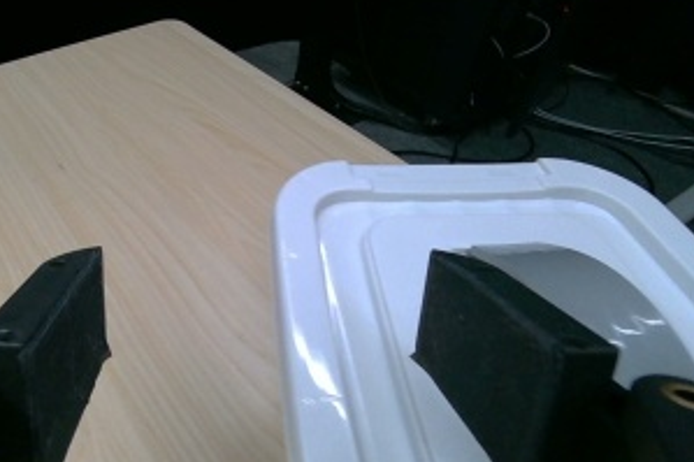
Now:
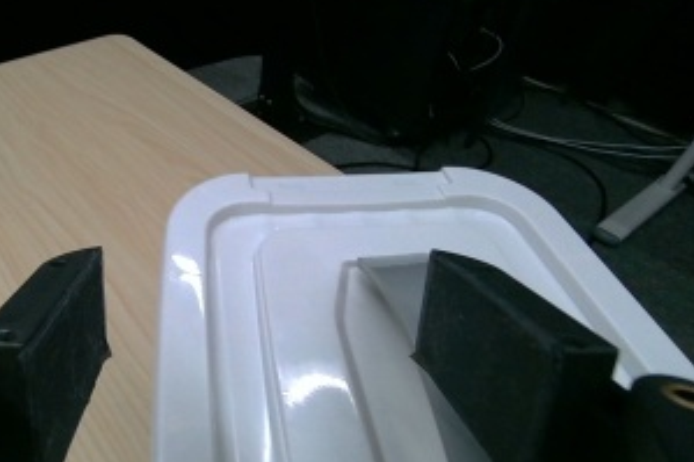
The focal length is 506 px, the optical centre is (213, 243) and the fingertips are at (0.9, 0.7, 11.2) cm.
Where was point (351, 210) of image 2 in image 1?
[451, 198]
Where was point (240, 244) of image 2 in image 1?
[346, 231]
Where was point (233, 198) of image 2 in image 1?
[336, 185]
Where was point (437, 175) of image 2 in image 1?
[533, 166]
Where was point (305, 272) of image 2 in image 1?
[414, 259]
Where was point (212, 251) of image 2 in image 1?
[321, 237]
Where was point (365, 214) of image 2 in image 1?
[465, 203]
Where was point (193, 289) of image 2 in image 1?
[309, 271]
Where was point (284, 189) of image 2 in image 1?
[383, 177]
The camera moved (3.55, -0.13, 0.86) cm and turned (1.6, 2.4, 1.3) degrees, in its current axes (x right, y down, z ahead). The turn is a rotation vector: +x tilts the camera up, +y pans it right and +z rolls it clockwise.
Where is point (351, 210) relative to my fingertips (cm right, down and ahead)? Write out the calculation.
In image 1: (451, 198)
Lens distortion: small
Without the rotation = (451, 198) rotated by (-1.6, -2.4, -1.3) degrees = (424, 208)
Parallax in x = 424 - 351 = 73 px
Pixels from centre = 424 - 213 = 211 px
Depth = (focal length × move right - pixels from centre × move ahead) / parallax = (506 × 3.55 - 211 × 0.86) / 73 = (1796.3 - 181.46) / 73 = 1614.84 / 73 = 22.1 cm
Right of the camera = (x - centre x) × depth / focal length = (351 - 213) × 22.1 / 506 = 6.0 cm
Down from the camera = (y - centre y) × depth / focal length = (210 - 243) × 22.1 / 506 = -1.4 cm
Offset = (right, down, depth) - fingertips = (6.0, -1.4, 22.1) - (0.9, 0.7, 11.2) = (5.1, -2.1, 10.9) cm
Between the fingers? no
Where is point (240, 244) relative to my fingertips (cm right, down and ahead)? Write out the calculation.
In image 1: (346, 231)
Lens distortion: small
Without the rotation = (346, 231) rotated by (-1.6, -2.4, -1.3) degrees = (323, 242)
Parallax in x = 323 - 240 = 83 px
Pixels from centre = 323 - 213 = 110 px
Depth = (focal length × move right - pixels from centre × move ahead) / parallax = (506 × 3.55 - 110 × 0.86) / 83 = (1796.3 - 94.6) / 83 = 1701.7 / 83 = 20.5 cm
Right of the camera = (x - centre x) × depth / focal length = (240 - 213) × 20.5 / 506 = 1.1 cm
Down from the camera = (y - centre y) × depth / focal length = (244 - 243) × 20.5 / 506 = 0.0 cm
Offset = (right, down, depth) - fingertips = (1.1, 0.0, 20.5) - (0.9, 0.7, 11.2) = (0.2, -0.7, 9.3) cm
Between the fingers? no
